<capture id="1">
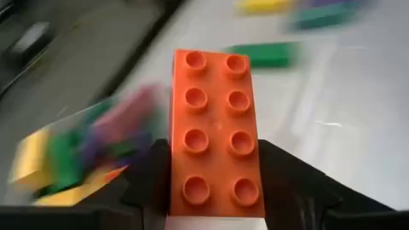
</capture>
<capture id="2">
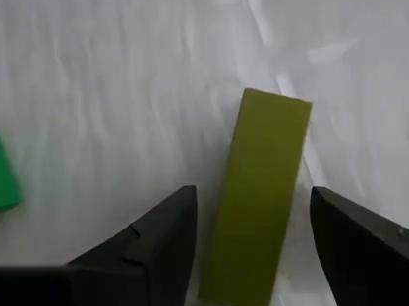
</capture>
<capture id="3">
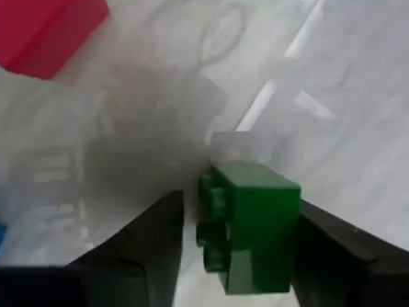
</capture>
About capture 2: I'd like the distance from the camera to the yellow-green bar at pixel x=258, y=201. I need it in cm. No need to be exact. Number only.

11

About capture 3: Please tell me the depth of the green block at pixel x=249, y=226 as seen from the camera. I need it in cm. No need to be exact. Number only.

8

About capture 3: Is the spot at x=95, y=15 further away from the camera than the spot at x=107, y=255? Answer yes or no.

yes

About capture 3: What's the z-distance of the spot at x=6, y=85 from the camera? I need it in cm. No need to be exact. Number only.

9

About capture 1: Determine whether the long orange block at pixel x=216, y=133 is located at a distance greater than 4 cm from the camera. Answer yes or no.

yes

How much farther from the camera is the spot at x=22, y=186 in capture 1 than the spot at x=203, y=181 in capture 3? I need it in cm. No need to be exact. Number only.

19

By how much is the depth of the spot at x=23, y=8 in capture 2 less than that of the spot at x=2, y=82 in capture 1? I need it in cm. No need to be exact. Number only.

246

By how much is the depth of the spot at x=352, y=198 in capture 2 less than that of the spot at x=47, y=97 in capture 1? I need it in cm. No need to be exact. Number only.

203

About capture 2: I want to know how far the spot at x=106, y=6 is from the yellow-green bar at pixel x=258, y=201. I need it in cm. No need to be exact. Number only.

10

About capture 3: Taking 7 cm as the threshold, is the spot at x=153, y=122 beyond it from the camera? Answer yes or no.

yes

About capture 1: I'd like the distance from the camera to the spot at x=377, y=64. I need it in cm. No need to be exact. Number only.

31

